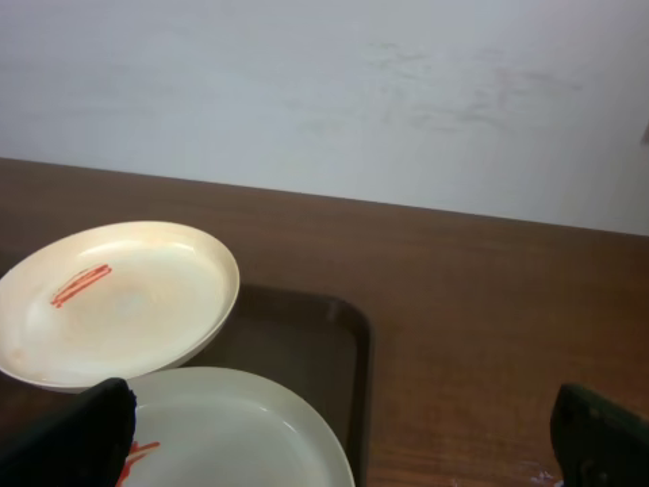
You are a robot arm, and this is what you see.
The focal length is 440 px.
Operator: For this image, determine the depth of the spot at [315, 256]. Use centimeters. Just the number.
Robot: 48.3
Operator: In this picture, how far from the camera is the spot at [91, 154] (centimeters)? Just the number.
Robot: 64.7
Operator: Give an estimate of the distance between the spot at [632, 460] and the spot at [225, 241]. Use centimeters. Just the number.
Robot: 46.1
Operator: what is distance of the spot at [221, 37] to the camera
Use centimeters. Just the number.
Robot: 54.9
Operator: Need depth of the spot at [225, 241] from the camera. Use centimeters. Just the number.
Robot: 49.8
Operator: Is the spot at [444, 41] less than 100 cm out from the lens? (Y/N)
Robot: Y
